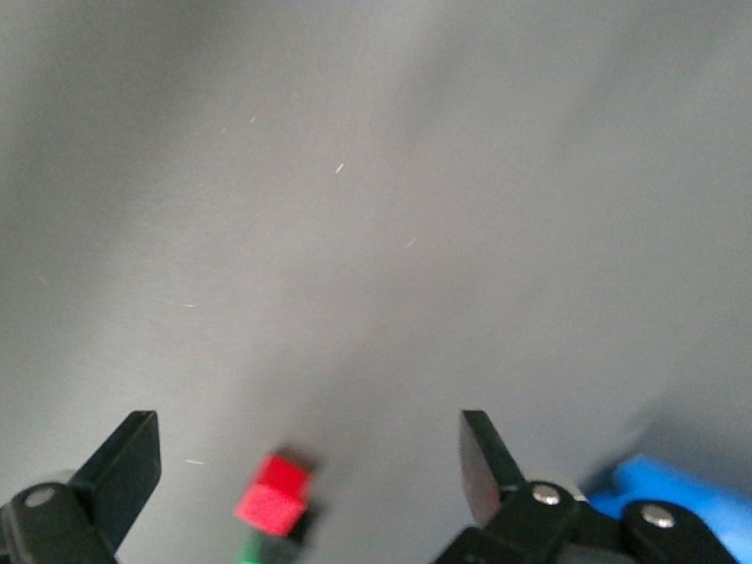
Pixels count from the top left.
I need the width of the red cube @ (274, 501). 4.4 cm.
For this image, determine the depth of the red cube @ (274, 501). 37.1 cm.
